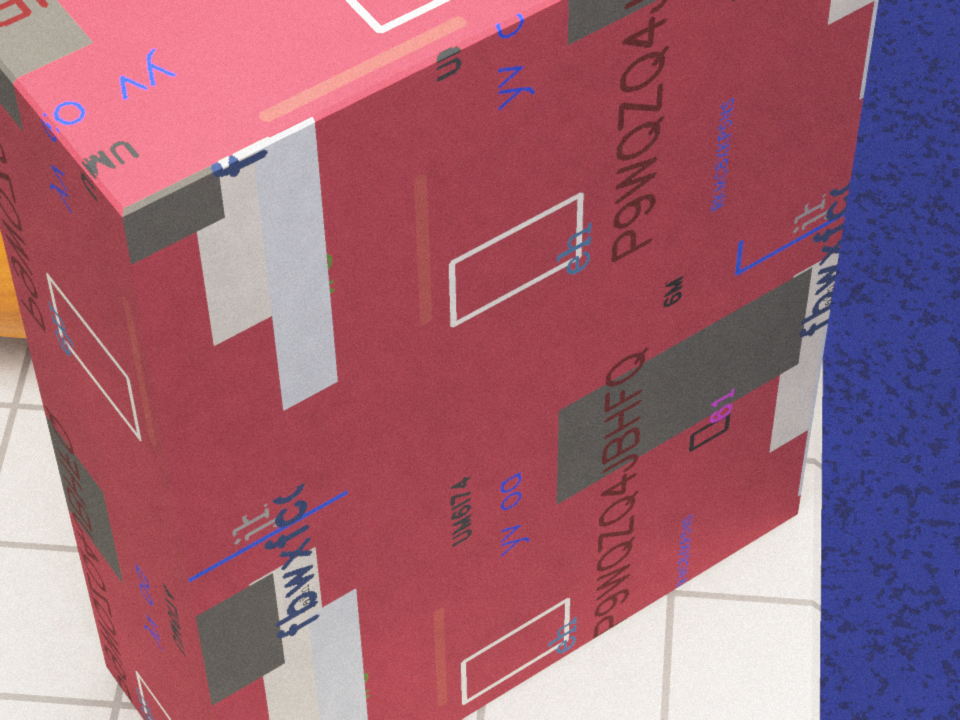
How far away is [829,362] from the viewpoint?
180.0cm

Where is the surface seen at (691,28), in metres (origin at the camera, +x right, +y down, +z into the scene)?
(0.036, -0.057, 0.421)

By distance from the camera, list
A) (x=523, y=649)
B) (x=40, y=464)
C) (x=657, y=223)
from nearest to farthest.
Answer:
(x=657, y=223)
(x=523, y=649)
(x=40, y=464)

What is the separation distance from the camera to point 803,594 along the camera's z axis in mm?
564

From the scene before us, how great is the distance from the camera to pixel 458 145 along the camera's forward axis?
0.404 m

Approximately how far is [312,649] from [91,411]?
72 millimetres

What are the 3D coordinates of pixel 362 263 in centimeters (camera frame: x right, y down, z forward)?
(-2.0, -1.6, 40.9)

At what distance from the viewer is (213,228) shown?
1.248 feet

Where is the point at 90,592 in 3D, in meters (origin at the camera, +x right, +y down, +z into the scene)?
(-0.083, 0.050, 0.527)

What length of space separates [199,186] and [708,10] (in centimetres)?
10.1

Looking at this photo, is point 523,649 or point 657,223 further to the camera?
point 523,649

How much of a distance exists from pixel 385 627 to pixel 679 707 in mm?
84

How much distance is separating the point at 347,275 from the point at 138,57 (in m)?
0.051

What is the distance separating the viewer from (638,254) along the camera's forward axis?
45.9 centimetres

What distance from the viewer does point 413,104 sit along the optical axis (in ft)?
1.278

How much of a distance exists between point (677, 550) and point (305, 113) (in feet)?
0.670

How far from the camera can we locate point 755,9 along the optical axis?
429 mm

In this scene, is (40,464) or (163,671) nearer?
(163,671)

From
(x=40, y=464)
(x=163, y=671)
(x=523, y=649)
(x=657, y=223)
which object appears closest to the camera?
(x=657, y=223)

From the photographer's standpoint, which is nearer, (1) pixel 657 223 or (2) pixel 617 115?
(2) pixel 617 115

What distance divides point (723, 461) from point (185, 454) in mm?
159

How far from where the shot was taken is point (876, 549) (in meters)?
1.696

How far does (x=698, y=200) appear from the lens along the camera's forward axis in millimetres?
459
